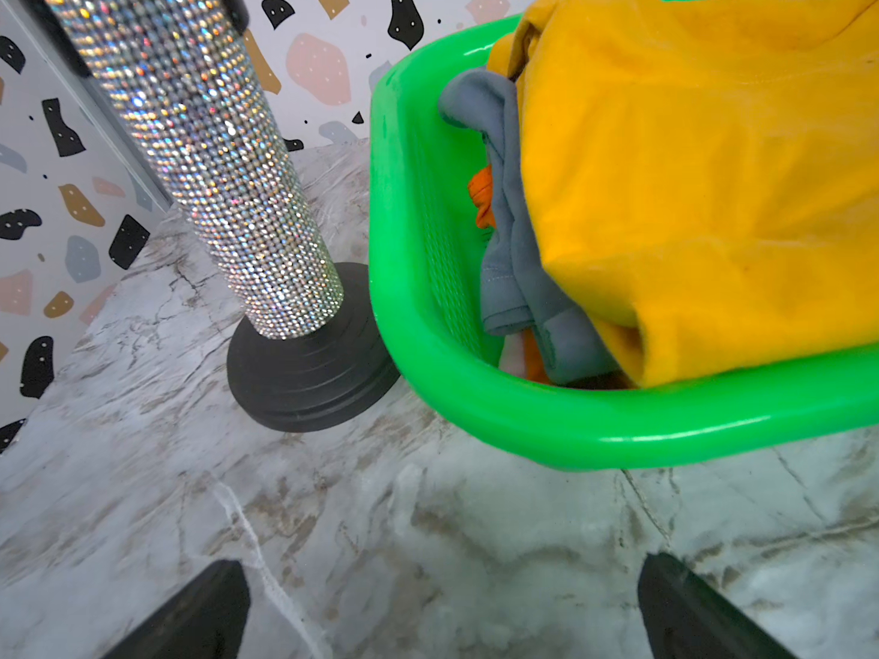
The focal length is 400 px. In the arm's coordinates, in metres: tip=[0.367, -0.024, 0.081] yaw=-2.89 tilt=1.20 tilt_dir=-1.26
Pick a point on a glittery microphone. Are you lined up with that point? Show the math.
Glittery microphone: pixel (224, 159)
Going straight down, the gripper lands at: (474, 626)
Error right in the image ≈ -0.053 m
Error up in the image ≈ 0.085 m
Image right, in the arm's axes = (cos(yaw), sin(yaw)) = (cos(-2.89), sin(-2.89)) = (-0.969, -0.249)
Image up, in the arm's axes = (-sin(yaw), cos(yaw)) = (0.249, -0.969)
Move = error right * image right + error up * image up = -0.053 * (-0.969, -0.249) + 0.085 * (0.249, -0.969) = (0.073, -0.069) m
Target = tip + move = (0.367, -0.024) + (0.073, -0.069) = (0.440, -0.093) m
Distance to move = sqrt(0.073^2 + (-0.069)^2) = 0.100 m
Lined up (within 0.02 m)? 0.100 >= 0.02, so no
